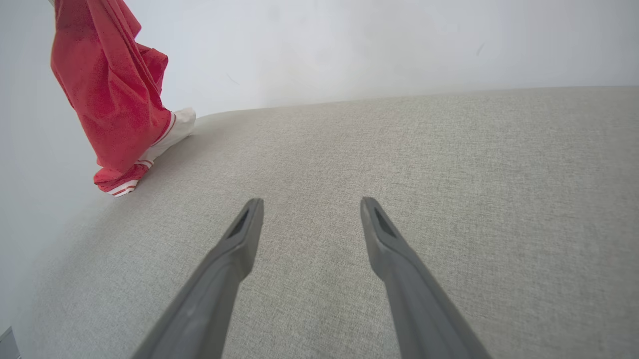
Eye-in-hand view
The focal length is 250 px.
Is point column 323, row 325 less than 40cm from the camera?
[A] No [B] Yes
[B] Yes
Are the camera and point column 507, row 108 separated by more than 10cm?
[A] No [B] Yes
[B] Yes
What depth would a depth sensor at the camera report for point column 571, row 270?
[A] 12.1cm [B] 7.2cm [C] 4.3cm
[A] 12.1cm
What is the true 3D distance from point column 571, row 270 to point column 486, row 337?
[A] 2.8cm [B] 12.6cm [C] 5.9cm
[C] 5.9cm
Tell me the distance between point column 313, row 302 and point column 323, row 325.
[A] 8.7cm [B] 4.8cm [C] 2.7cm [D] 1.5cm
[D] 1.5cm
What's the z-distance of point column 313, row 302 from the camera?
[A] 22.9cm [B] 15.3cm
[B] 15.3cm
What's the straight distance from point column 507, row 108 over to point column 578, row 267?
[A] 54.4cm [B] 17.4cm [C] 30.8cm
[B] 17.4cm
